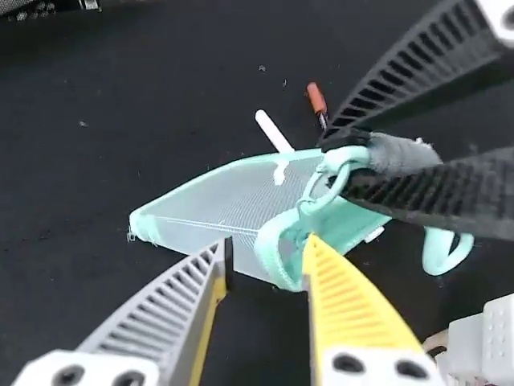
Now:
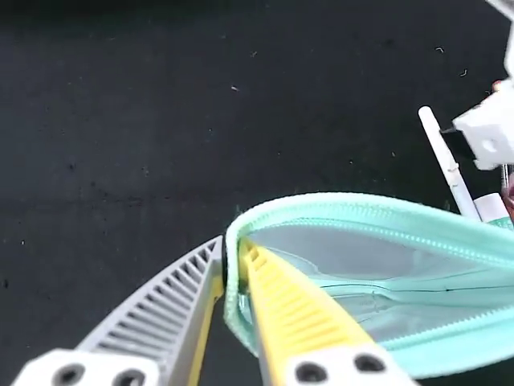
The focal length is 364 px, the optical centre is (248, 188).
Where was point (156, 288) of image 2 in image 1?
on the gripper
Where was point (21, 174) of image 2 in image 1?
out of view
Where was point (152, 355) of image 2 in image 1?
on the gripper
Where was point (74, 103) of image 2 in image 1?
out of view
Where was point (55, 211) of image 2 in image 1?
out of view
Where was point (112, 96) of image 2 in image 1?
out of view
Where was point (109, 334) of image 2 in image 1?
on the gripper
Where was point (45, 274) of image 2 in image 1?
out of view
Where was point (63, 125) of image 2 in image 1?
out of view
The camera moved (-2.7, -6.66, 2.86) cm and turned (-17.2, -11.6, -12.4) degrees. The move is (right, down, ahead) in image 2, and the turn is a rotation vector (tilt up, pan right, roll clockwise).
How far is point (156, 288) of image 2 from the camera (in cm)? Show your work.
Match in image 1: it moves with the camera, so can't triangulate
Depth ~ 9.8 cm
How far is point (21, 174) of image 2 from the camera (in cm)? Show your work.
Match in image 1: out of view, so can't triangulate
Depth ~ 30.7 cm
